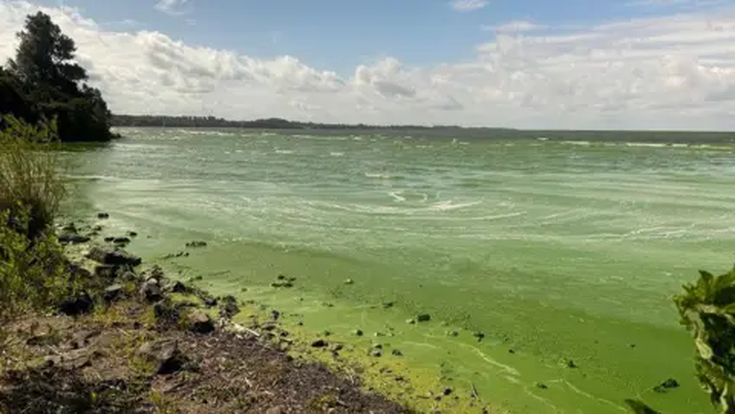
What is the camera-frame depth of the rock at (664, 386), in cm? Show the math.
Edge pixels: (653, 390), (677, 381)
Real size across the view ≈ 36.0 cm
Size in pixels = √((677 - 653)² + (390 - 381)²) = 26 px
Focal length ≈ 580 px
Depth = focal length · real size / size in pixels = 580 · 36.0 / 26 = 803.1 cm
